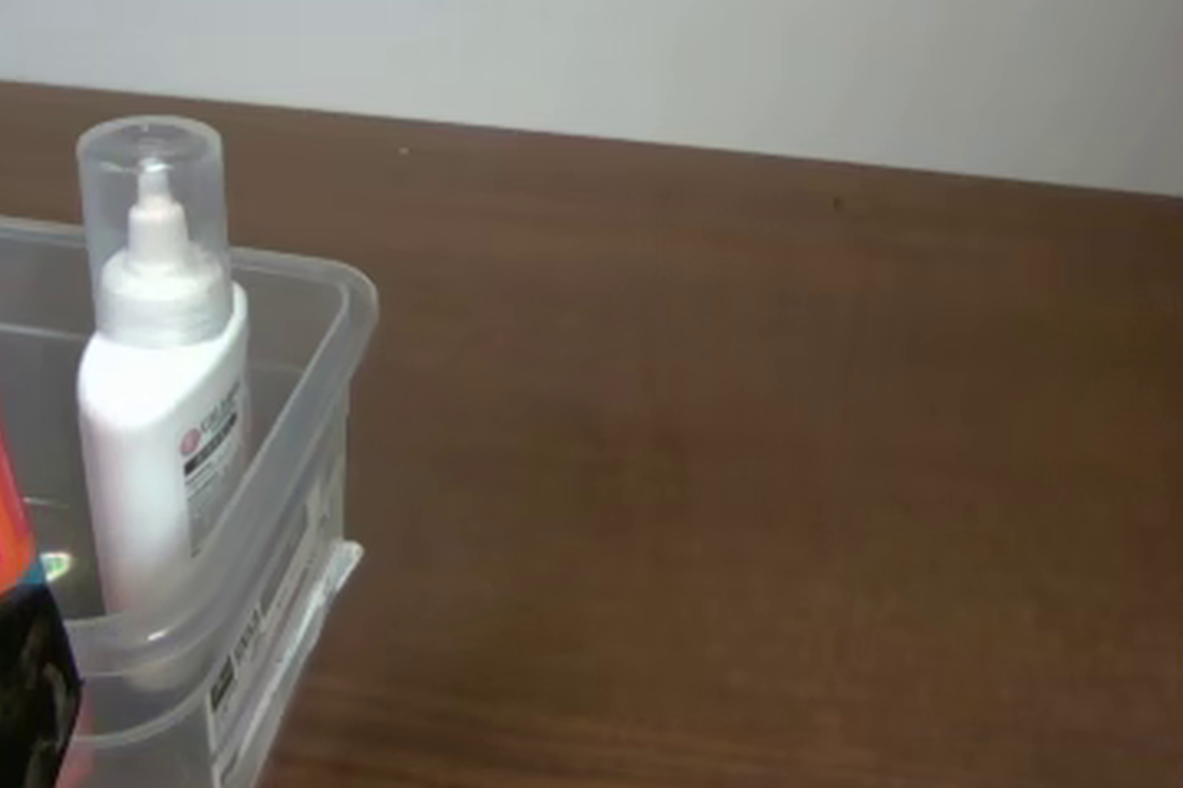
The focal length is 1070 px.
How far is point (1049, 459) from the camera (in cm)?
40.0
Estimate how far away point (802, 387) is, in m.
0.427
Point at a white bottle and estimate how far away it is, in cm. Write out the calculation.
Location: (159, 374)
Edge pixels: (80, 365), (245, 365)
Size in the image = 245 - 80 = 165 px
Physical size ≈ 3.6 cm
Distance from the camera = focal length × physical size / size in the image = 1070 × 3.6 / 165 = 23.3 cm
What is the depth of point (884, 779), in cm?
27.7
